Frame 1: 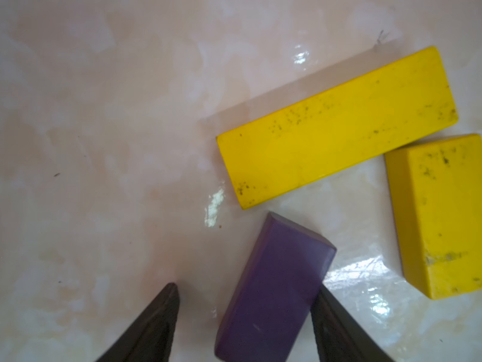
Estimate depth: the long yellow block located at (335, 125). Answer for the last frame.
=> Approx. 3.0 inches
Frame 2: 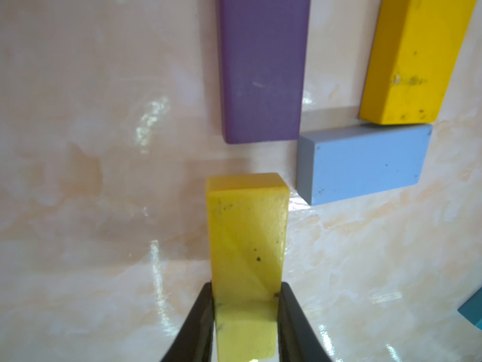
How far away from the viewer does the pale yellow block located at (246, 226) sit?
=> Approx. 2.8 inches
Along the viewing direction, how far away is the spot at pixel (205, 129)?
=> Approx. 3.3 inches
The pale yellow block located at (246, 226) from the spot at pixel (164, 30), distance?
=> Approx. 2.7 inches
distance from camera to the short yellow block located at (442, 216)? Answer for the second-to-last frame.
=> Approx. 3.1 inches
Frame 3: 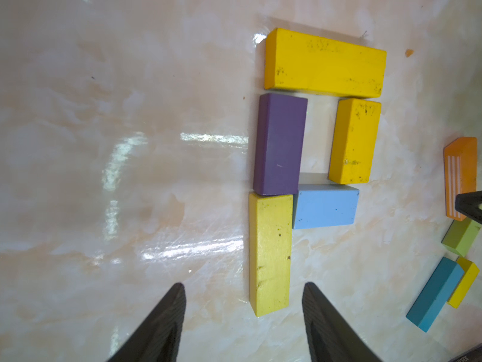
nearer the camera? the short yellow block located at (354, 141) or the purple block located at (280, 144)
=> The purple block
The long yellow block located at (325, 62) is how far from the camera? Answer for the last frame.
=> Approx. 5.0 inches
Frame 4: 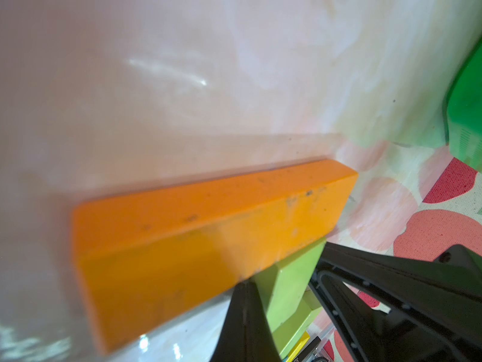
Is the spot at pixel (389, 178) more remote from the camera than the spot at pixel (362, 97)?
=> Yes
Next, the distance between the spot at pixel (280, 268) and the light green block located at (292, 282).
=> Approx. 0.7 inches
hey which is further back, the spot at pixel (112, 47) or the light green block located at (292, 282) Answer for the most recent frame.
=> The light green block located at (292, 282)
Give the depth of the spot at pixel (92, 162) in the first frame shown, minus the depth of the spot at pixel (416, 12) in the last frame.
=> 0.9 inches
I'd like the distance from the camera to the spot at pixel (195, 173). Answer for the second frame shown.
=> Approx. 3.6 inches
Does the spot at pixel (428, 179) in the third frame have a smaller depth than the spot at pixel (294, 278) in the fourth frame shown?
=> No
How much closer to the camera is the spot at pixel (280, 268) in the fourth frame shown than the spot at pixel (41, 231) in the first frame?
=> 0.9 inches
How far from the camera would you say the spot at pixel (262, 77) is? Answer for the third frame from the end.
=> Approx. 2.6 inches
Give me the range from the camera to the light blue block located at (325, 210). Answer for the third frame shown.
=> Approx. 6.1 inches
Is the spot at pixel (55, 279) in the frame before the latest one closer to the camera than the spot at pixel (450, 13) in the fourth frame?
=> No
